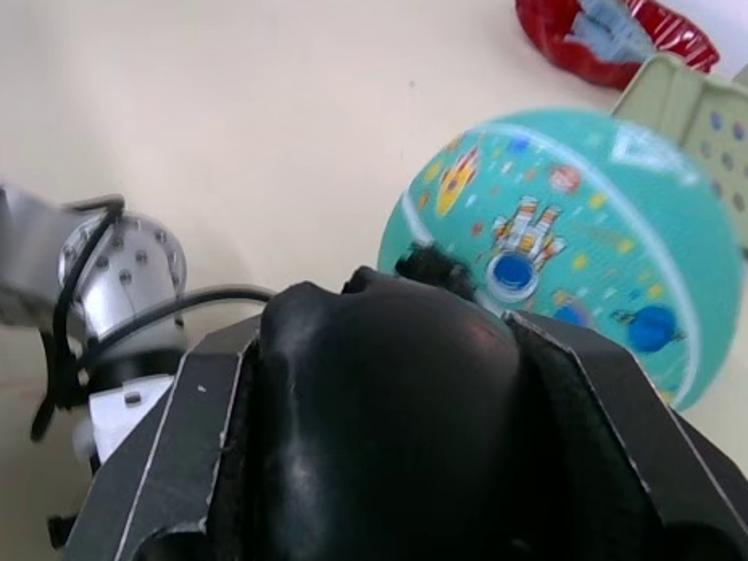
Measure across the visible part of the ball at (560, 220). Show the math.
Physical size: about 14.5 cm
Endpoints: (430, 160), (739, 303)
Size in the image = sqrt((739 - 430)^2 + (303 - 160)^2) = 340 px
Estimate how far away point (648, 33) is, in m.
0.711
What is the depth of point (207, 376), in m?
0.072
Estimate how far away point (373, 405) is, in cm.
7.0
